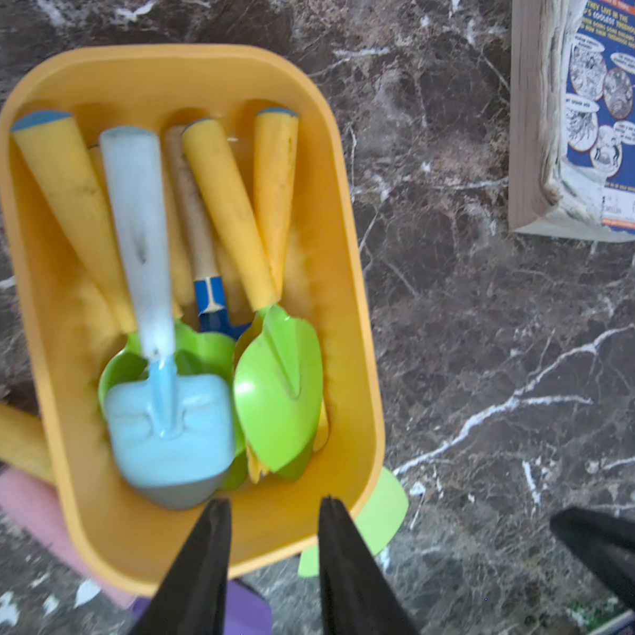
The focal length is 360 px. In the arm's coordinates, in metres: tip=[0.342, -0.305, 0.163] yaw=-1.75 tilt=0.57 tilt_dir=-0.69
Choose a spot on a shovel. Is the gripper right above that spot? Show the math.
Shovel: pixel (168, 413)
Where the gripper would land: (216, 416)
Gap right in the image ~ -0.026 m
Gap up in the image ~ 0.003 m
Image right, in the arm's axes = (cos(yaw), sin(yaw)) = (cos(-1.75), sin(-1.75)) = (-0.178, -0.984)
Image up, in the arm's axes = (-sin(yaw), cos(yaw)) = (0.984, -0.178)
Move = gap right * image right + gap up * image up = -0.026 * (-0.178, -0.984) + 0.003 * (0.984, -0.178) = (0.008, 0.025) m
New position = tip + move = (0.342, -0.305) + (0.008, 0.025) = (0.350, -0.280) m
Length of the move = sqrt(0.008**2 + 0.025**2) = 0.026 m
Lined up (within 0.02 m)? 0.026 >= 0.02, so no
